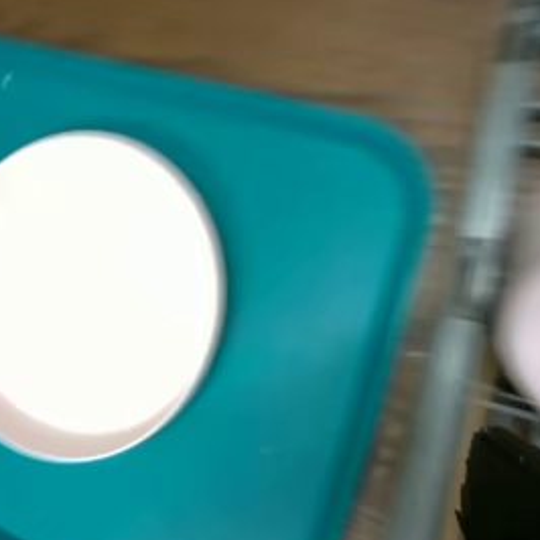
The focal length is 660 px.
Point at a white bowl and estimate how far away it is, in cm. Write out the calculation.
Pixel: (80, 285)
Opposite edges: (79, 132), (79, 459)
Span in pixels = 459 - 132 = 327 px
Physical span ≈ 19.0 cm
Depth = focal length × physical span / span in pixels = 660 × 19.0 / 327 = 38.3 cm
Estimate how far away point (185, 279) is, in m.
0.369
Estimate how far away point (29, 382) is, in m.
0.397
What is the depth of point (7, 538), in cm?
38.8
